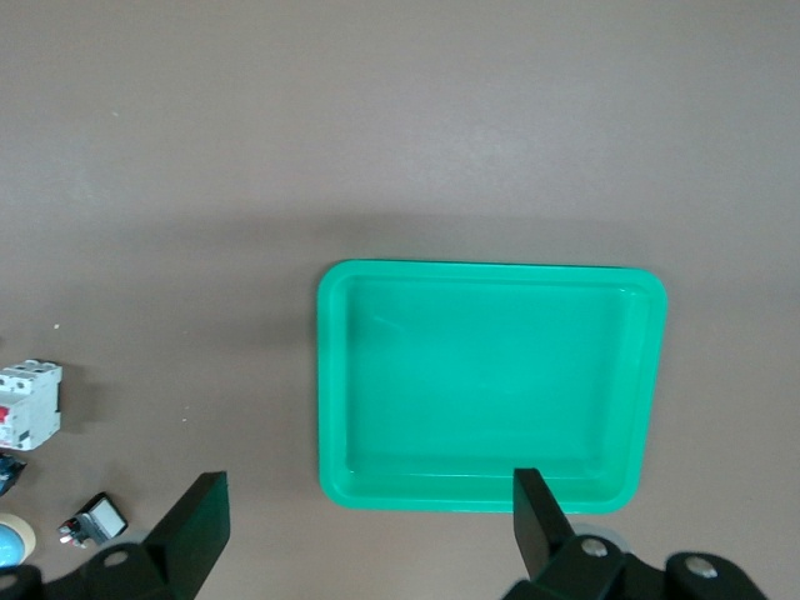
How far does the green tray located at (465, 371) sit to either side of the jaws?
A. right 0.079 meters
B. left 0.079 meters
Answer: A
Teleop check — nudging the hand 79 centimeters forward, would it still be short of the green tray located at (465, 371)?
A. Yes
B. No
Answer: B
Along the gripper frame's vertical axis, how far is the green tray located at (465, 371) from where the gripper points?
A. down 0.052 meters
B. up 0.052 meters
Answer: A
